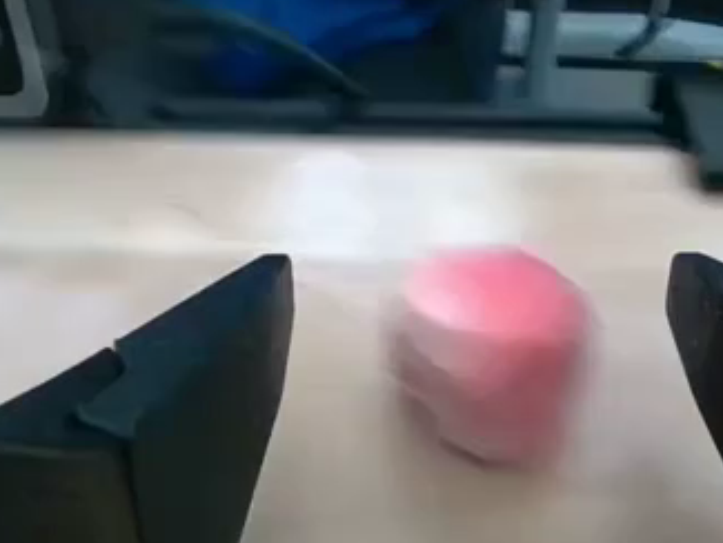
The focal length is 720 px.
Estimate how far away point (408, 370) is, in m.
0.106
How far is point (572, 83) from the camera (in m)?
1.848
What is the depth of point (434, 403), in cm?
10.4
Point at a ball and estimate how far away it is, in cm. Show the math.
Pixel: (486, 350)
Edges: (467, 453), (504, 247)
Span in the image = sqrt((504 - 467)^2 + (453 - 247)^2) = 209 px
Actual span ≈ 3.1 cm
Distance from the camera = focal length * actual span / span in the image = 720 * 3.1 / 209 = 10.7 cm
